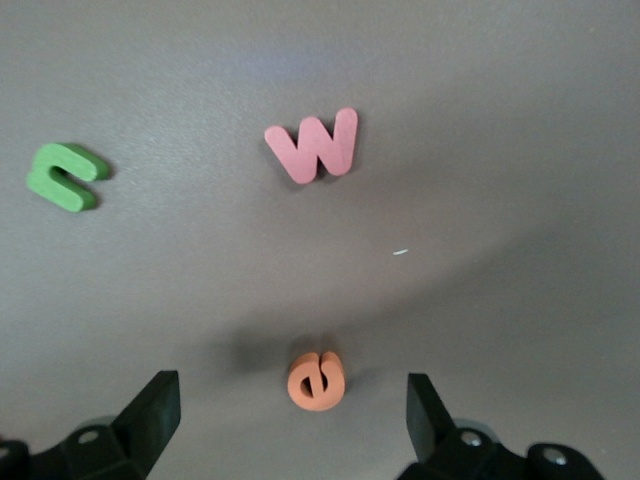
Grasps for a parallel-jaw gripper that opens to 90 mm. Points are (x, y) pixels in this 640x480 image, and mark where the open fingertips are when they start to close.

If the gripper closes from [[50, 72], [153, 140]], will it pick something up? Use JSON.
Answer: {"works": false, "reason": "misses"}

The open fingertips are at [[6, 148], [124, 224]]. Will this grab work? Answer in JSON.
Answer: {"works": true}

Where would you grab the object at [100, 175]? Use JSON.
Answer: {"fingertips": [[21, 146], [122, 204]]}

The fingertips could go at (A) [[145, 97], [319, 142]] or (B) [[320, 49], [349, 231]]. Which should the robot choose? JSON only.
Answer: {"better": "B", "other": "finger_hits_object"}

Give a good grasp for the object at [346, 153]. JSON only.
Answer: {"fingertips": [[303, 90], [329, 205]]}

